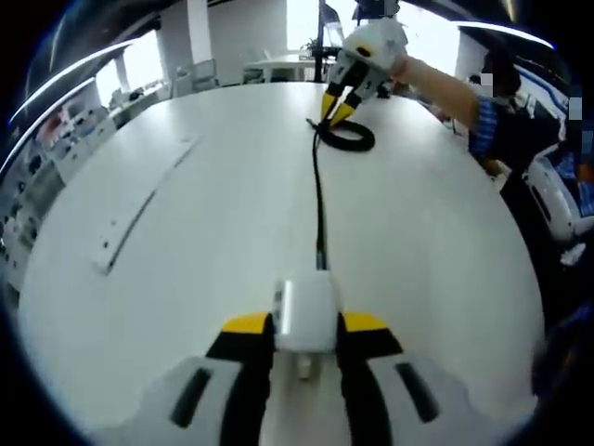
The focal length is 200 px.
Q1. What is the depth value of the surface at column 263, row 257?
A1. Roughly 0.155 metres.

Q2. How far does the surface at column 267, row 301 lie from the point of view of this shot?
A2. That's 0.132 metres.

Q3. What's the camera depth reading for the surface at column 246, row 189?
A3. Estimated at 0.207 metres.

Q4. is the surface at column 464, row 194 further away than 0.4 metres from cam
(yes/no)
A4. No.

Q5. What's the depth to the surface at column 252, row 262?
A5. It's about 0.152 metres away.

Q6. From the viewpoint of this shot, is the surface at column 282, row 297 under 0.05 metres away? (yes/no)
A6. No.

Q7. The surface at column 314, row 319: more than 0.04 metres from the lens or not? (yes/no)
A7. Yes.

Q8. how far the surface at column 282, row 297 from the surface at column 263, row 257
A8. ~0.055 metres

